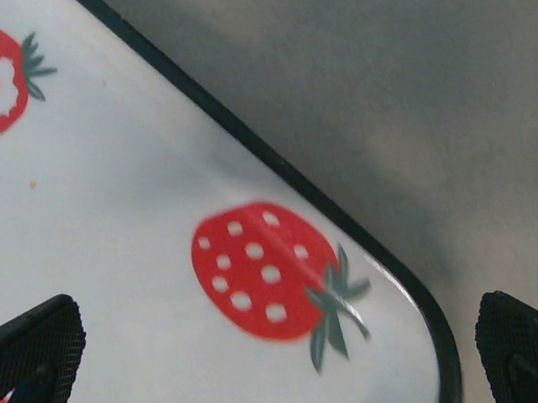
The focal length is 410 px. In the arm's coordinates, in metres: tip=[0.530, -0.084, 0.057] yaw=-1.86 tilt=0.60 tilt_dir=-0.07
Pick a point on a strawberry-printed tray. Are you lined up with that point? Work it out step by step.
Strawberry-printed tray: pixel (241, 306)
Going straight down, the gripper lands at: (297, 286)
Gap right in the image ≈ -0.019 m
Gap up in the image ≈ -0.007 m
Image right, in the arm's axes = (cos(yaw), sin(yaw)) = (cos(-1.86), sin(-1.86)) = (-0.285, -0.958)
Image up, in the arm's axes = (-sin(yaw), cos(yaw)) = (0.958, -0.285)
Move = gap right × image right + gap up × image up = -0.019 × (-0.285, -0.958) + (-0.007) × (0.958, -0.285) = (-0.001, 0.020) m
New position = tip + move = (0.530, -0.084) + (-0.001, 0.020) = (0.529, -0.064) m
Length of the move = √((-0.001)² + 0.020²) = 0.02002 m
Lined up (within 0.02 m)? 0.02002 ≥ 0.02, so no
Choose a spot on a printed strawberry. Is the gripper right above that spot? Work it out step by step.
Printed strawberry: pixel (266, 267)
Going straight down, the gripper lands at: (297, 286)
Gap right in the image ≈ -0.010 m
Gap up in the image ≈ 0.006 m
Image right, in the arm's axes = (cos(yaw), sin(yaw)) = (cos(-1.86), sin(-1.86)) = (-0.285, -0.958)
Image up, in the arm's axes = (-sin(yaw), cos(yaw)) = (0.958, -0.285)
Move = gap right × image right + gap up × image up = -0.010 × (-0.285, -0.958) + 0.006 × (0.958, -0.285) = (0.009, 0.008) m
New position = tip + move = (0.530, -0.084) + (0.009, 0.008) = (0.539, -0.076) m
Length of the move = √(0.009² + 0.008²) = 0.012 m
Lined up (within 0.02 m)? 0.012 < 0.02, so yes
